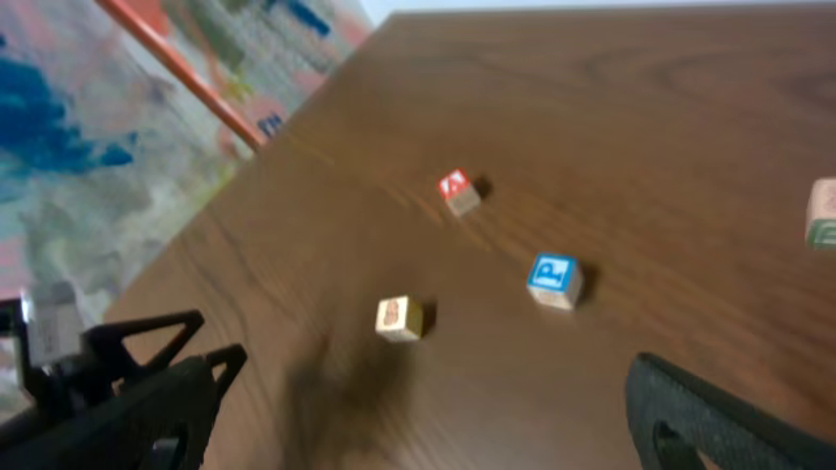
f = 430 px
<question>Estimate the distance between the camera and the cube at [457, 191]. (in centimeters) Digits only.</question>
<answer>41.8</answer>
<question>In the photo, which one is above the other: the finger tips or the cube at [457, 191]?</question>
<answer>the cube at [457, 191]</answer>
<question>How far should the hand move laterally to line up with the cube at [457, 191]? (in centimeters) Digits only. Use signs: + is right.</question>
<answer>4.1</answer>
